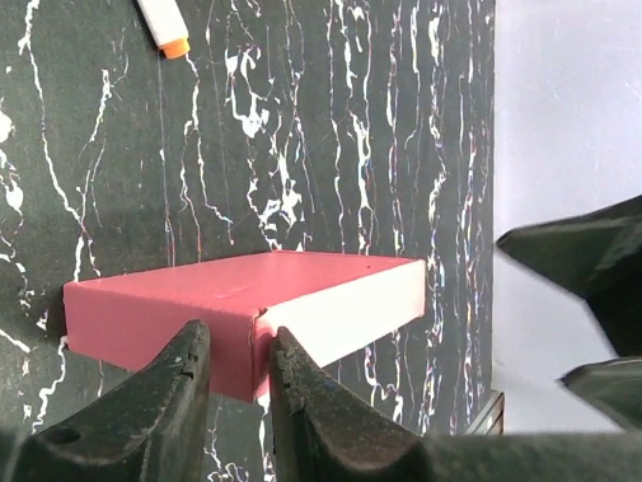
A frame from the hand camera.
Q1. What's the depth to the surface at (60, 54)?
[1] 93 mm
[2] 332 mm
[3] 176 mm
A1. 3

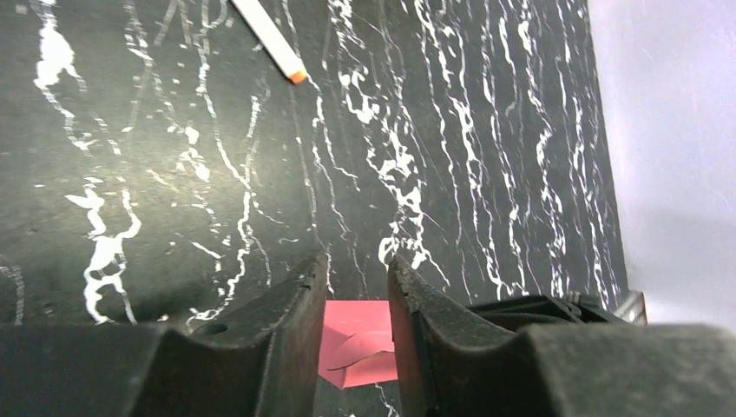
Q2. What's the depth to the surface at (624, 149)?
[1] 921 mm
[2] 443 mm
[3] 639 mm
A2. 3

